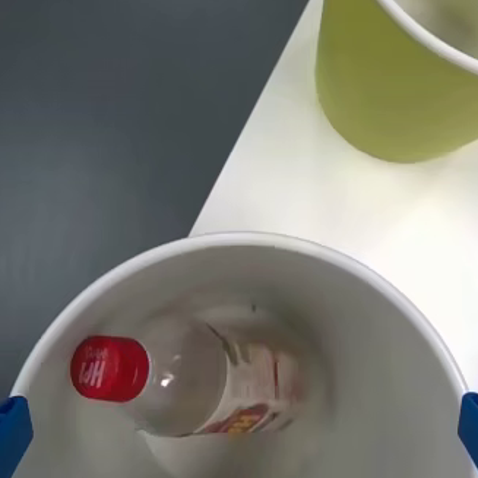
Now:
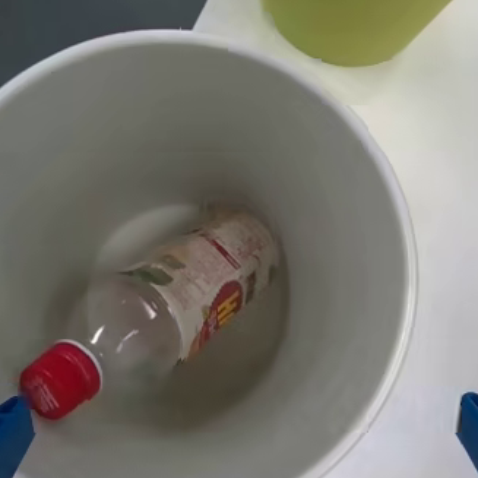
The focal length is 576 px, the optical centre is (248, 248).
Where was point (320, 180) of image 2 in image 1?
[379, 344]
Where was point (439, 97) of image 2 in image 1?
out of view
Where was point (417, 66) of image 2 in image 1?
[469, 160]
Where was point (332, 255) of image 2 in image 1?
[385, 405]
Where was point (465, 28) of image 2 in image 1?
out of view
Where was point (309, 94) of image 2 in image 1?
[377, 293]
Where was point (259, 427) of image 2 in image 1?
out of view
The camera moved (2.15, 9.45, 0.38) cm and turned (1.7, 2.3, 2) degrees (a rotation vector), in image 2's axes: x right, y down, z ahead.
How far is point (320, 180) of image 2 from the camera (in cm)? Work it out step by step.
In image 1: (379, 344)
Lens distortion: small
With the camera's turn undone = (379, 344) rotated by (-1.7, -2.3, -2) degrees = (359, 357)
Disparity in y = 357 - 180 = 177 px
Pixels from centre = 357 - 248 = 109 px
Depth = (focal length × move down - pixels from centre × move ahead) / disparity = (576 × 9.45 - 109 × 0.38) / 177 = (5443.2 - 41.42) / 177 = 5401.78 / 177 = 30.5 cm
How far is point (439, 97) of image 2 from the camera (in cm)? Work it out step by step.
In image 1: out of view, so can't triangulate
Depth ≈ 51.1 cm
